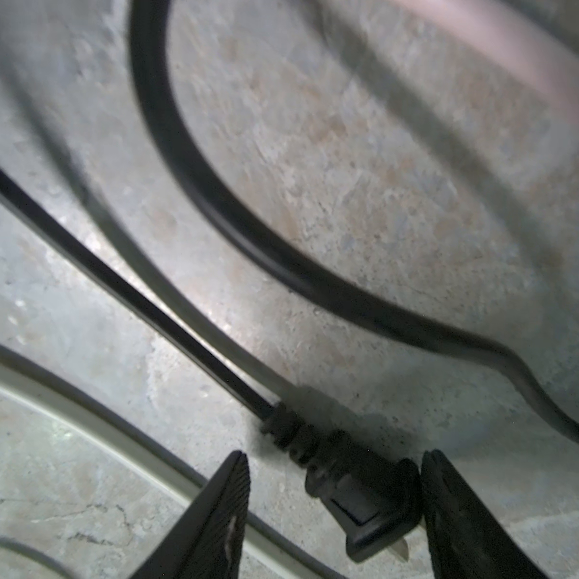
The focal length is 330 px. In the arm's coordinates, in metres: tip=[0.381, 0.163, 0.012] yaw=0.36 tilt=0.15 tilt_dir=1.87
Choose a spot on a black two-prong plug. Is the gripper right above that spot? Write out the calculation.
Black two-prong plug: at (363, 506)
Spot straight below the gripper: (329, 472)
Offset right in the picture ≈ 0.009 m
Offset up in the picture ≈ -0.004 m
Picture right, in the arm's axes = (cos(yaw), sin(yaw)) = (cos(0.36), sin(0.36)) = (0.936, 0.352)
Picture up, in the arm's axes = (-sin(yaw), cos(yaw)) = (-0.352, 0.936)
Move = offset right × picture right + offset up × picture up = 0.009 × (0.936, 0.352) + (-0.004) × (-0.352, 0.936) = (0.010, -0.001) m
New position = tip + move = (0.381, 0.163) + (0.010, -0.001) = (0.391, 0.162) m
Distance to move = √(0.010² + (-0.001)²) = 0.010 m
Lined up (within 0.02 m)? 0.010 < 0.02, so yes
